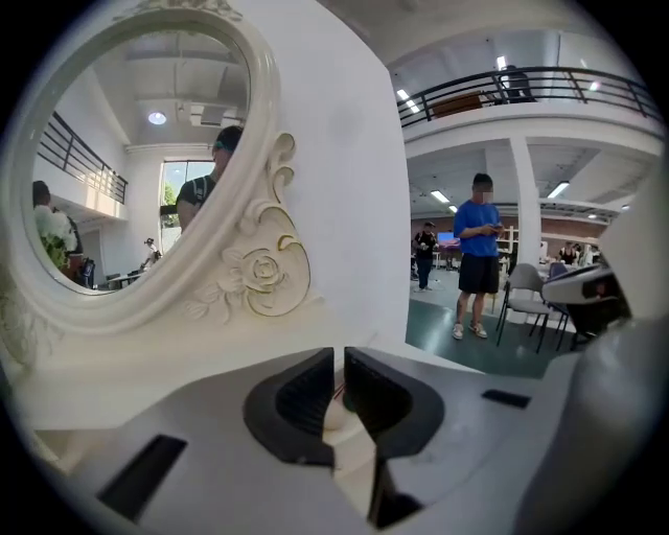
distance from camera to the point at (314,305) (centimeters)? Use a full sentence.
The point at (314,305) is at a depth of 29.6 cm.

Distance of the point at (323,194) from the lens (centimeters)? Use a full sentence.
The point at (323,194) appears at a camera distance of 34.1 cm.

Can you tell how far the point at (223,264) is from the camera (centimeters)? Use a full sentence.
The depth of the point at (223,264) is 19.4 cm.

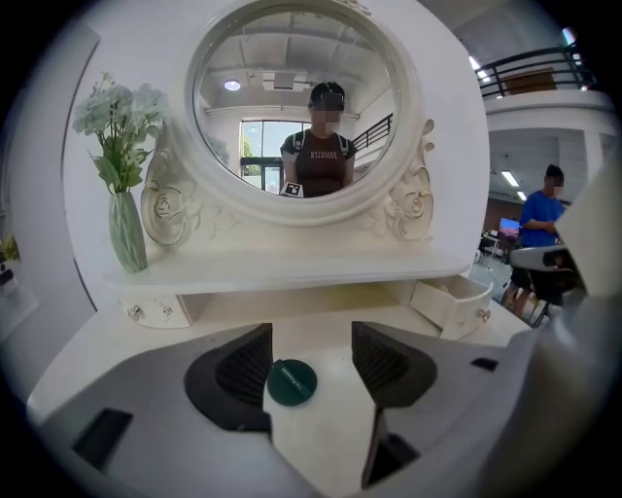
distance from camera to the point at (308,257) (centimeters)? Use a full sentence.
The point at (308,257) is at a depth of 24.7 cm.

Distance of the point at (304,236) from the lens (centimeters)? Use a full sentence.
The point at (304,236) appears at a camera distance of 27.9 cm.

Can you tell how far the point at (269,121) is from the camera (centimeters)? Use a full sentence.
The depth of the point at (269,121) is 304.8 cm.

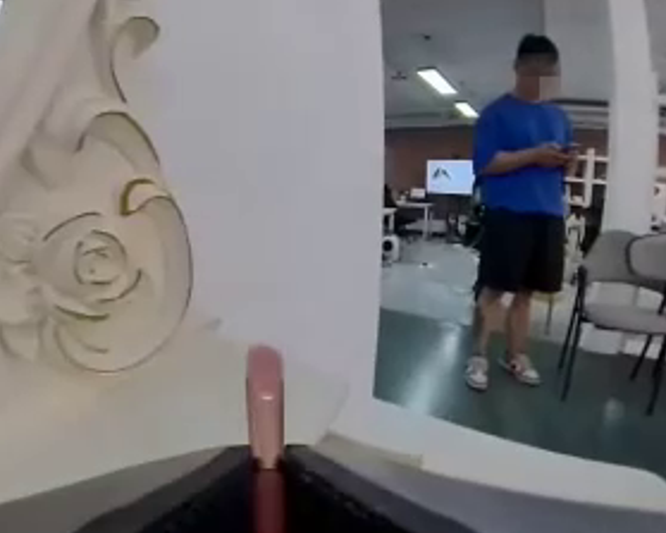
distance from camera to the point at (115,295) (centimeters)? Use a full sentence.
The point at (115,295) is at a depth of 19.3 cm.

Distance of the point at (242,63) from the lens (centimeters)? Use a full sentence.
The point at (242,63) appears at a camera distance of 34.7 cm.

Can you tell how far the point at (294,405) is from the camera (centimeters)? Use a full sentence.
The depth of the point at (294,405) is 23.0 cm.

